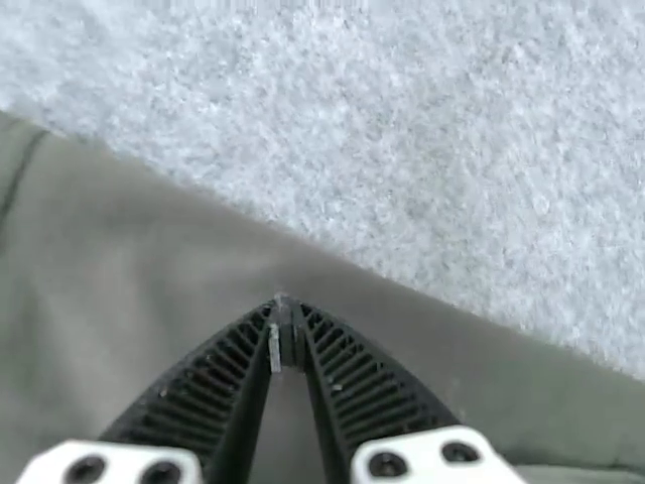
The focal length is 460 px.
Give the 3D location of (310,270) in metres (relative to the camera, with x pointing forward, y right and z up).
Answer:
(0.151, 0.000, -0.011)

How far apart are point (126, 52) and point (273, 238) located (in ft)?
0.225

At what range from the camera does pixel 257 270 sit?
14.5 centimetres

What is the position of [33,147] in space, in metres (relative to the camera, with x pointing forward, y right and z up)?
(0.125, -0.076, 0.024)

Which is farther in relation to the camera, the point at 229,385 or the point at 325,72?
the point at 325,72

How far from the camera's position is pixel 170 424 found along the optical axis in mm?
82

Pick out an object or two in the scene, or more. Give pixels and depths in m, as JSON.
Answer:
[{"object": "olive shirt", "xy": [122, 253], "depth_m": 0.134}]

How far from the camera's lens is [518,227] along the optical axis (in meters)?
0.179

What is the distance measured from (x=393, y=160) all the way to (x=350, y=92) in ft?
0.090

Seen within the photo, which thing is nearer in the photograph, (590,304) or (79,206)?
(79,206)

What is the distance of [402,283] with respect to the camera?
163mm

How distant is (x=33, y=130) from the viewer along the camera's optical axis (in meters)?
0.127

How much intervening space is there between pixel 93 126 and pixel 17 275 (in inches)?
1.80

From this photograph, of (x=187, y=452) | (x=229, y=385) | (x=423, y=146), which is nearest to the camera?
(x=187, y=452)

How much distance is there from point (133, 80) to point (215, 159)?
3.1cm

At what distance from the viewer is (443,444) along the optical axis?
0.247ft

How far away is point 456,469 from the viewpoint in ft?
0.231

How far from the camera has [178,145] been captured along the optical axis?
0.136 metres
